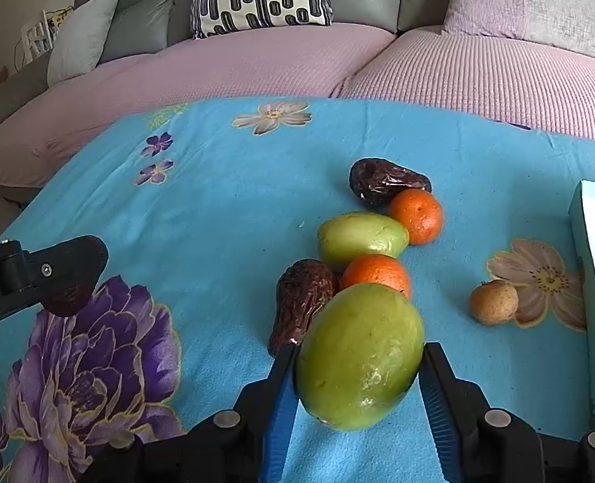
Seen from the camera, which is farther off, pixel (396,313) or pixel (84,80)?
Pixel (84,80).
Say which is nearer to the lens: pixel (586,425) or pixel (517,104).
Pixel (586,425).
depth from camera for pixel (249,332)
Roughly is fine.
Around 193 mm.
Who's closer to the camera, pixel (327,373) or pixel (186,152)?
Pixel (327,373).
Measure the straight-line distance from pixel (586,425) to pixel (84,80). Roughly is fine.
Around 1367 mm.
how far pixel (186,152) from pixel (327,373)
Roughly is fine.
Around 314 mm.
